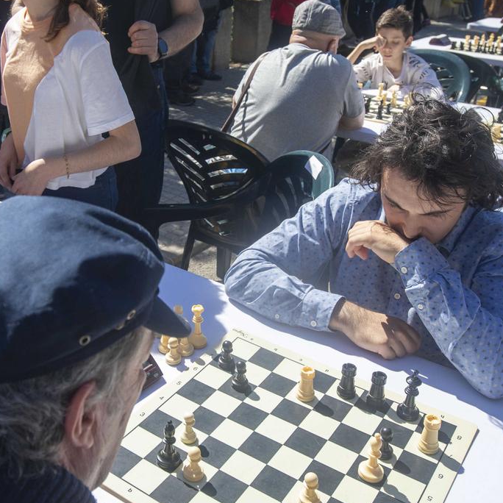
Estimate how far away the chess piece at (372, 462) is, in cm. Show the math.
Edge pixels: (374, 433), (374, 485)
True size ≈ 10.8 cm
Size in the image = 485 - 433 = 52 px
Focal length ≈ 680 px
Depth = focal length · true size / size in the image = 680 · 10.8 / 52 = 141.2 cm
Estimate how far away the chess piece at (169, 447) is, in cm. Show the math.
Edge pixels: (174, 420), (164, 470)
True size ≈ 10.9 cm
Size in the image = √((174 - 164)² + (470 - 420)²) = 51 px
Depth = focal length · true size / size in the image = 680 · 10.9 / 51 = 145.3 cm
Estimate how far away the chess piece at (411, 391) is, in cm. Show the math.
Edge pixels: (411, 370), (408, 422)
True size ≈ 12.3 cm
Size in the image = √((411 - 408)² + (422 - 370)²) = 52 px
Depth = focal length · true size / size in the image = 680 · 12.3 / 52 = 160.8 cm
